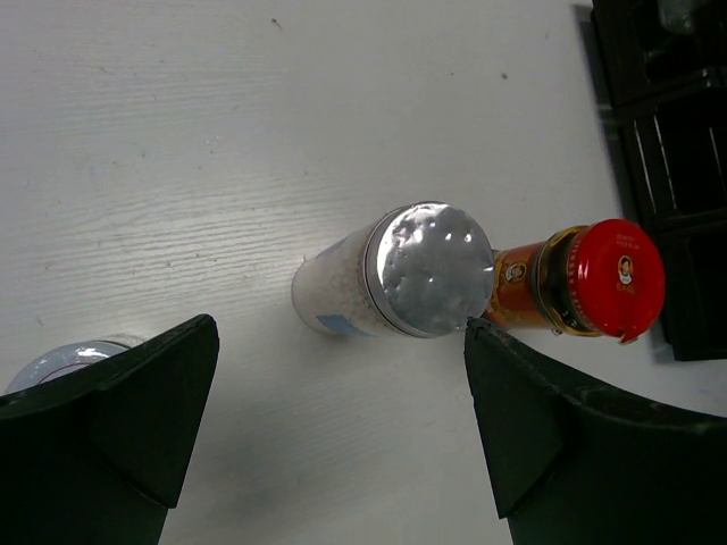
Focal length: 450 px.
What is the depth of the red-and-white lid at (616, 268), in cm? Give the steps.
True span ≈ 6.4 cm
Endpoints: (616, 219), (616, 336)
Apparent span = 336 − 219 = 117 px
Distance from the camera = focal length × true span ÷ apparent span = 450 × 6.4 ÷ 117 = 24.6 cm
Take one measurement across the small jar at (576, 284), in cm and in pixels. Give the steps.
True span ≈ 6.4 cm
Endpoints: (570, 334), (584, 226)
Apparent span = √((584 − 570)² + (334 − 226)²) = 109 px
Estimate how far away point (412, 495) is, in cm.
33.0
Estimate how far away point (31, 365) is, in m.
0.180
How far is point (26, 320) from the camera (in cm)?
25.8
